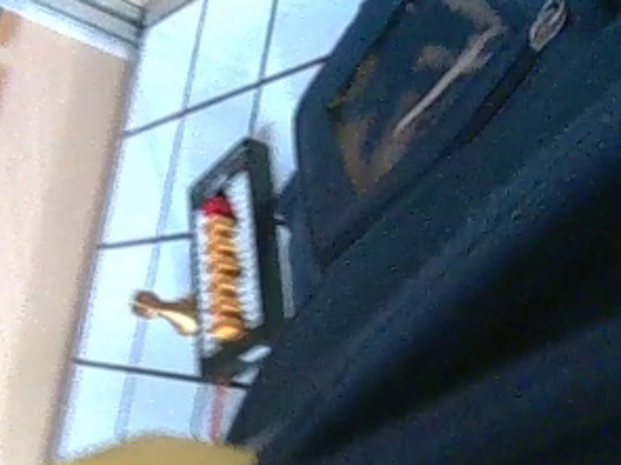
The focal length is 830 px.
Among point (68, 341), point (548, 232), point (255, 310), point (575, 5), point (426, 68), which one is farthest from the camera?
point (68, 341)

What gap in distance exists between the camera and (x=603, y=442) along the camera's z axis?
2.43 inches

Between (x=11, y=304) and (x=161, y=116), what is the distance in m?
0.23

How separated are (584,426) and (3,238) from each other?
2.402 feet

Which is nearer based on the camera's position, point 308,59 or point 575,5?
point 575,5

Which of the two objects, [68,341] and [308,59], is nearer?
[308,59]

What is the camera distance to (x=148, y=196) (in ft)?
2.14

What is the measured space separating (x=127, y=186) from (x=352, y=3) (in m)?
0.27

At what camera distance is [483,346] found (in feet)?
0.27

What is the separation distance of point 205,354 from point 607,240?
1.430 ft

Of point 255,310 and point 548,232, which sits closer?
point 548,232

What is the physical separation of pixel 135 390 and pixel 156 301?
3.74 inches

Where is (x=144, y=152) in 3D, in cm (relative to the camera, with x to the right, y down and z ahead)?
(-13.7, -6.5, 68.3)

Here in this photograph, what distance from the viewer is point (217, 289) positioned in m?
0.50

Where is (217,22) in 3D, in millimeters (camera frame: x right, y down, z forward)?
(-71, -156, 641)

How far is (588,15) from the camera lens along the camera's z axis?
0.28 metres

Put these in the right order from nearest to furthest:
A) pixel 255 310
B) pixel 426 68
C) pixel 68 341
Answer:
pixel 426 68, pixel 255 310, pixel 68 341

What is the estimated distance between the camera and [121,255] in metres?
0.66

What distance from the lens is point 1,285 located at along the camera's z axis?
725mm

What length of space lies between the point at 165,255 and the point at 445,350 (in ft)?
1.76

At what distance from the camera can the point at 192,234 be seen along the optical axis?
1.790 feet

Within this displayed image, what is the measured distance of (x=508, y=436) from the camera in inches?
2.57

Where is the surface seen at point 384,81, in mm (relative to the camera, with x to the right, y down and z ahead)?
(29, -61, 356)
